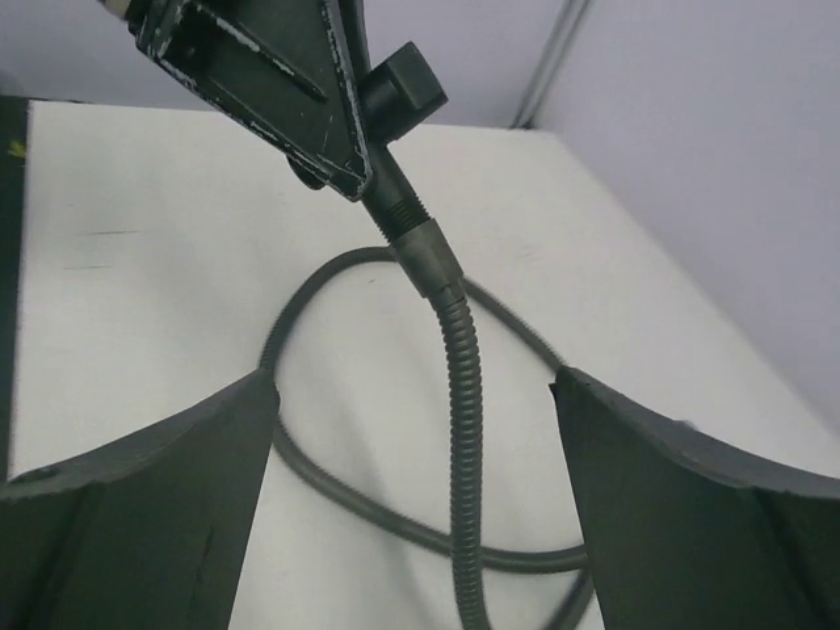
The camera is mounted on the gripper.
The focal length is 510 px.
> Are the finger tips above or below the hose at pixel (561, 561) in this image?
above
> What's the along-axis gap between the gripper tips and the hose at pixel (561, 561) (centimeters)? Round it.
1 cm
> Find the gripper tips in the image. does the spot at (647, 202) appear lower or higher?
higher
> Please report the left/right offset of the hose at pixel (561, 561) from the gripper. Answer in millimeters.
94 mm to the right
